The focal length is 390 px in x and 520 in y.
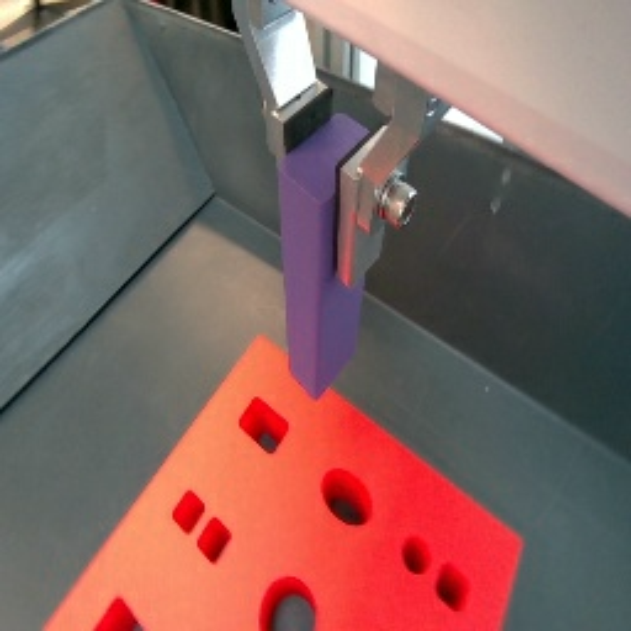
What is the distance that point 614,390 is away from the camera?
0.31m

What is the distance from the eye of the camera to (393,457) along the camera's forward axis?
283 millimetres

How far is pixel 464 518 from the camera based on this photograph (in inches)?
10.31

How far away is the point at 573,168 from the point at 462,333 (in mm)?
331

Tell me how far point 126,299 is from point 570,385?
44.3cm

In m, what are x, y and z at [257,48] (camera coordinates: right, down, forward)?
(-0.015, -0.059, 0.113)

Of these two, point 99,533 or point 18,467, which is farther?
point 18,467

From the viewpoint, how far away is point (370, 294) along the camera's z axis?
0.42m

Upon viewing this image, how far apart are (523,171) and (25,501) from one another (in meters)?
0.46

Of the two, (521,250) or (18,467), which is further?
(18,467)

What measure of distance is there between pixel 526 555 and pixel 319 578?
169mm

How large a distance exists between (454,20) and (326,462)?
0.25 m

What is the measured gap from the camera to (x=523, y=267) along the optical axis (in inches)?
12.56

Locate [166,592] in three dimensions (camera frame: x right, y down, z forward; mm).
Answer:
(-91, 134, 245)

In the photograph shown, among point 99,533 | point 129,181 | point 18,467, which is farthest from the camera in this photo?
point 129,181

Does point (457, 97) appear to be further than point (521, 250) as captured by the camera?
No

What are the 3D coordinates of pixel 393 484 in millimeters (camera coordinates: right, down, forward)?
(61, 91, 274)

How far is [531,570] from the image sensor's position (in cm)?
29.0

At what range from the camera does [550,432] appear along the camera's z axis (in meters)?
0.34

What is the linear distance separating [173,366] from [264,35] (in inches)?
12.31

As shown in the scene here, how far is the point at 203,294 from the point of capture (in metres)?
0.42

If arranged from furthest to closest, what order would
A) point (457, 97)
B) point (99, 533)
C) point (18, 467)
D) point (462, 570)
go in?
point (18, 467) → point (99, 533) → point (462, 570) → point (457, 97)

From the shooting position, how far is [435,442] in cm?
34.0
